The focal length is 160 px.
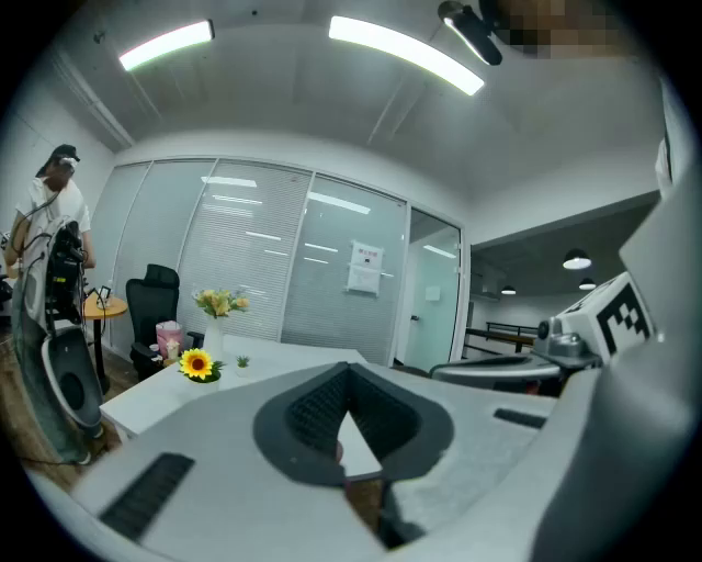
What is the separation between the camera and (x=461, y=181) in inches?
88.05

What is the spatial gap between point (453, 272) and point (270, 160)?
265.6cm

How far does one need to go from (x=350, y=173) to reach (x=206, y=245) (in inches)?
63.15

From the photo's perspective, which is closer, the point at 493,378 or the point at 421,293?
the point at 493,378

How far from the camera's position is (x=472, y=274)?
2.330 meters

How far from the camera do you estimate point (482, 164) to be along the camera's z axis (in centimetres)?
192.9

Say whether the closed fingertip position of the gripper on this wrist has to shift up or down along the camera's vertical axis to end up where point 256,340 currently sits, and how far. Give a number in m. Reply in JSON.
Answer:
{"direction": "down", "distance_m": 0.386}

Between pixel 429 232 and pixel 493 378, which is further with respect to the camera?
pixel 429 232

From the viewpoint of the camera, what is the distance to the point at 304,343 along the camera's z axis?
4.607 feet

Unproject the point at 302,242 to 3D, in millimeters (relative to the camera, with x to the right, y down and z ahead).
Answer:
(-440, -350, 1456)

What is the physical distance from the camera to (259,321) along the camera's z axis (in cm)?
129.4

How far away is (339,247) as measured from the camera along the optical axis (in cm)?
155.4

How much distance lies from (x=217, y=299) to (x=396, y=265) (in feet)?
5.122

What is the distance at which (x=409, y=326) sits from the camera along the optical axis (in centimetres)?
266.9

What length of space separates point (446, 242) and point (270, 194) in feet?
7.979

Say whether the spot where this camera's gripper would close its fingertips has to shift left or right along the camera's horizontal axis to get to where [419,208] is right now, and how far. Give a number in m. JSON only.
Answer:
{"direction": "right", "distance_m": 0.850}

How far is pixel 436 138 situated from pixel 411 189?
1.044 meters

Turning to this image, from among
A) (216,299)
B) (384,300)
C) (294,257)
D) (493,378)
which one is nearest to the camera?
(493,378)

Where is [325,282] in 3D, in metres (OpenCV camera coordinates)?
(-0.230, 0.022, 1.496)

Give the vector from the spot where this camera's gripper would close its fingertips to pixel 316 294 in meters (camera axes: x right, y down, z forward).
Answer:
(-0.314, 0.077, 1.357)

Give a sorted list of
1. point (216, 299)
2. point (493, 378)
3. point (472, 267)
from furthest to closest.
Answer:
point (472, 267) > point (216, 299) > point (493, 378)

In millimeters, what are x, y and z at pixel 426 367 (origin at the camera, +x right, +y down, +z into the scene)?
(1148, 1322, 2219)

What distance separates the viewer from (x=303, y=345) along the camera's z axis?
4.592 ft

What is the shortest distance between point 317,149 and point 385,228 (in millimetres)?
1178

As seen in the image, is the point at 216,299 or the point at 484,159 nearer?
the point at 216,299

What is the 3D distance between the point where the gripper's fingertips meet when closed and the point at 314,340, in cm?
145.1

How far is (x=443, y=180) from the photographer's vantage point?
6.848 ft
